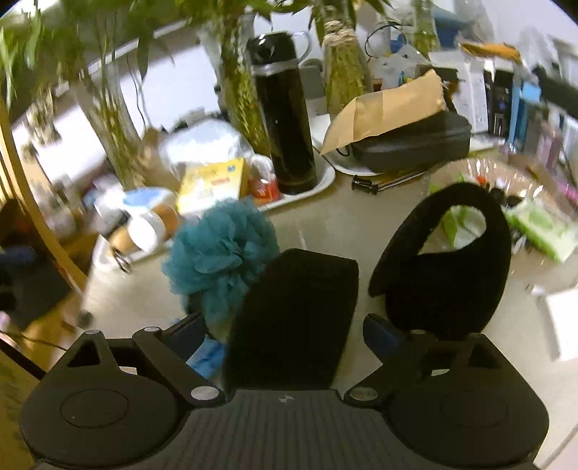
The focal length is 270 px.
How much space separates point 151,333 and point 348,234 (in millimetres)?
283

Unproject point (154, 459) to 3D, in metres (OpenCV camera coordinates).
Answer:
(-0.024, 0.037, 0.034)

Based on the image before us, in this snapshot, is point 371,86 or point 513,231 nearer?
point 513,231

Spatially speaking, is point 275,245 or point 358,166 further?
point 358,166

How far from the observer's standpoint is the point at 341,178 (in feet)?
1.367

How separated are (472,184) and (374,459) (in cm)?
21.4

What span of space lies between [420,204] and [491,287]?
0.119 m

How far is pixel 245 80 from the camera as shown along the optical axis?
397mm

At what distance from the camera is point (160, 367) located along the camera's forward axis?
0.065 m

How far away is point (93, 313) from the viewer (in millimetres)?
326

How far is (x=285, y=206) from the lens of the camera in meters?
0.396

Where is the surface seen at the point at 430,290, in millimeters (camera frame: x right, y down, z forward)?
(143, 38, 239)

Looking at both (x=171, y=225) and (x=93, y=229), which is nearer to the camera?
(x=171, y=225)

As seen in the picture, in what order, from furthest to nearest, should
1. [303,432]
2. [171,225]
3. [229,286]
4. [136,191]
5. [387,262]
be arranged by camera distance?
1. [136,191]
2. [171,225]
3. [229,286]
4. [387,262]
5. [303,432]

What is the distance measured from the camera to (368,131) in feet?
1.084

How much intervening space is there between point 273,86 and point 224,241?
0.209m

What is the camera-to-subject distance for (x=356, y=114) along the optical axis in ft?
1.147

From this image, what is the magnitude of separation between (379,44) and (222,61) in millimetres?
809

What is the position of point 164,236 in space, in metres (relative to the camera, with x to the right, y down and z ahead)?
(-0.173, -0.021, 0.361)

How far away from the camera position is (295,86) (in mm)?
299

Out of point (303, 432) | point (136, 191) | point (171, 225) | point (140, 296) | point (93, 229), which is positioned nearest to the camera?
point (303, 432)

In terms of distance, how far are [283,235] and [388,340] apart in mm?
268

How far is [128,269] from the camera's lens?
1.159 feet
